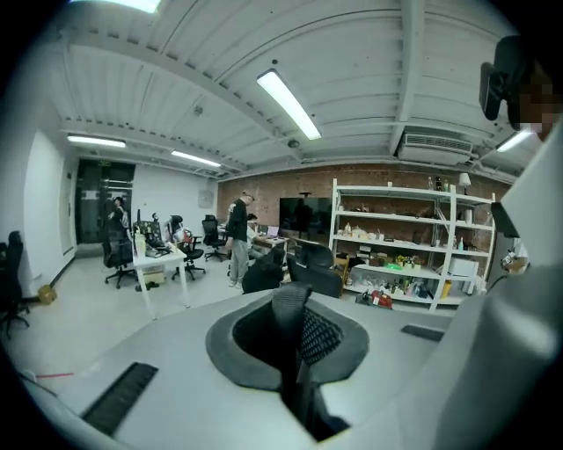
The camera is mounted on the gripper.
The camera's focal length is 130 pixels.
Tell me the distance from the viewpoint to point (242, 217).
In camera coordinates, point (242, 217) has a depth of 2112 millimetres.

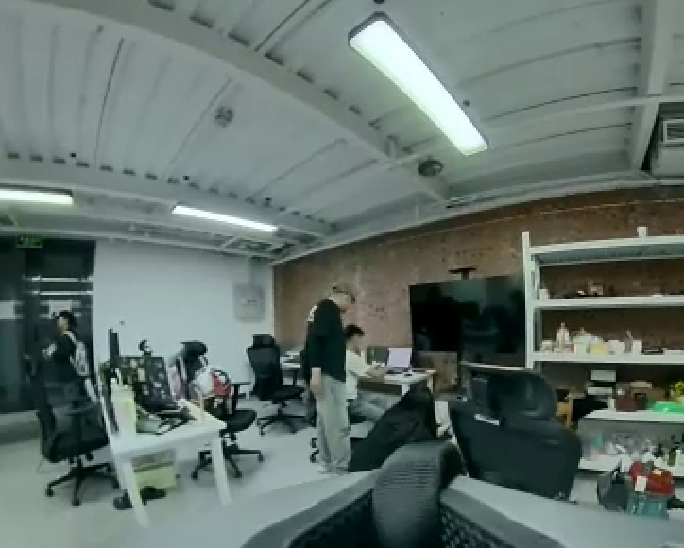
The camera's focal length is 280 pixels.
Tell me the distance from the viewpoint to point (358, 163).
In camera coordinates, point (358, 163) has a depth of 2973 millimetres.

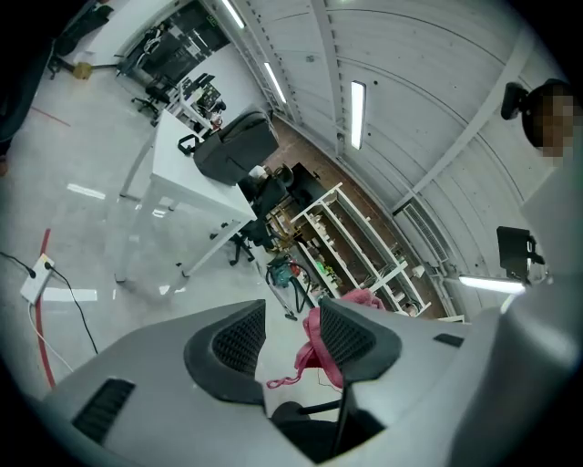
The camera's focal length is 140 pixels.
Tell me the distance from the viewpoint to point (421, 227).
In camera coordinates, point (421, 227) has a depth of 2091 millimetres.

